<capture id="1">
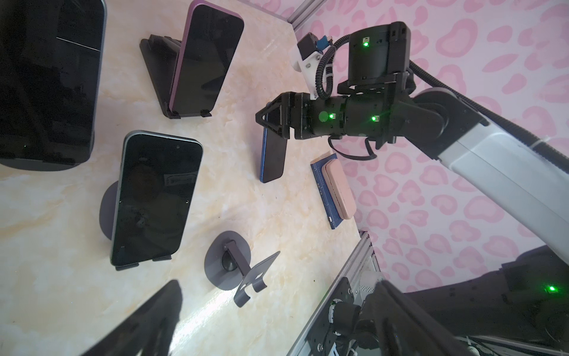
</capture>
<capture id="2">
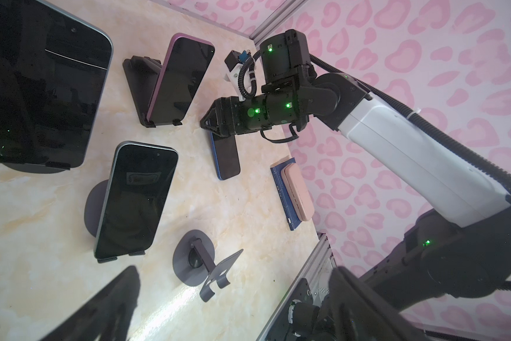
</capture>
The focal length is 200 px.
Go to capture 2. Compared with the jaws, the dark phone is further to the left in the image.
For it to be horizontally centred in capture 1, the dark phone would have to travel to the right.
